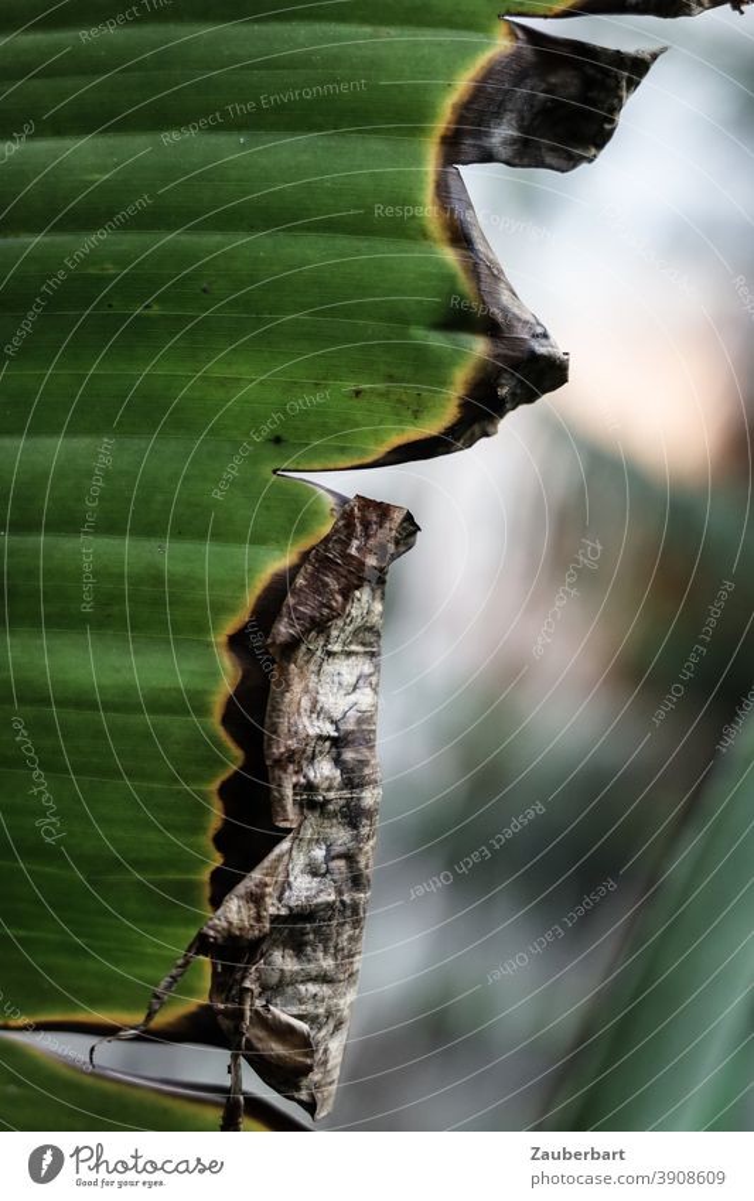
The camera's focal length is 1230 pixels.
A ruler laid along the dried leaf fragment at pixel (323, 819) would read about twelve centimetres.
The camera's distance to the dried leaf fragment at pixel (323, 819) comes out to twenty-four centimetres.
